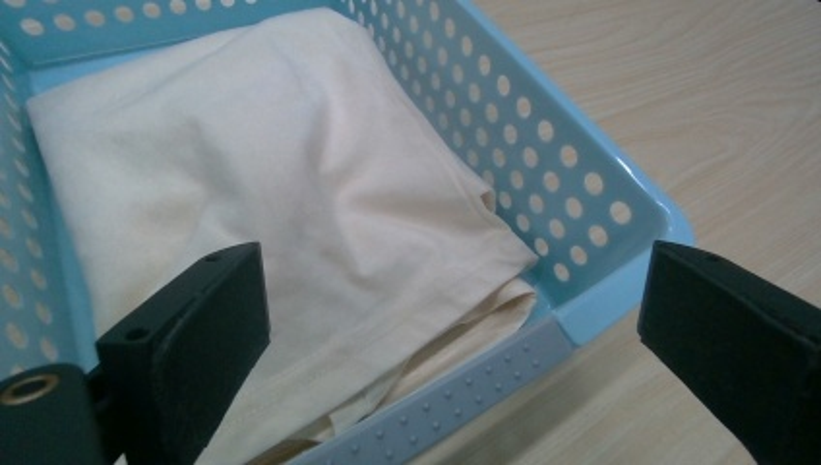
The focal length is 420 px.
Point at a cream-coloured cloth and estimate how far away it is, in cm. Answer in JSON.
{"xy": [252, 136], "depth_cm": 18.0}
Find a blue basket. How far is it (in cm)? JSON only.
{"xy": [585, 208], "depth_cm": 16.9}
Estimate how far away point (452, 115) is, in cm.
22.8
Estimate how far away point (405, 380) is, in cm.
17.5
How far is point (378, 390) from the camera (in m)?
0.16
